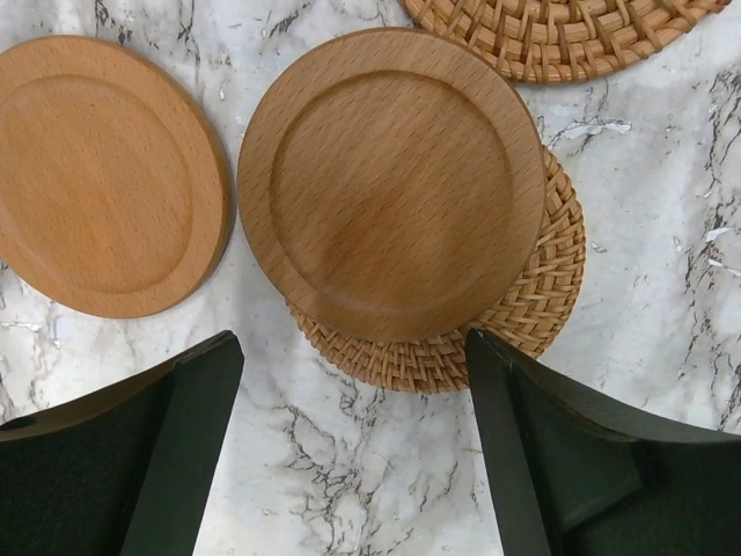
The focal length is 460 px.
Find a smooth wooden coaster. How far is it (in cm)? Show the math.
Location: (117, 190)
Edges: (115, 46), (115, 316)
Size in pixels = 316 - 46 = 270 px
Actual size ≈ 8.7 cm
Distance = focal length * actual size / size in pixels = 460 * 8.7 / 270 = 14.8 cm
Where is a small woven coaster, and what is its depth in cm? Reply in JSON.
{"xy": [530, 313], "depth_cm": 14.8}
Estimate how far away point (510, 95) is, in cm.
12.0
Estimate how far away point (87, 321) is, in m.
0.170
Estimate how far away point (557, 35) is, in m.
0.123
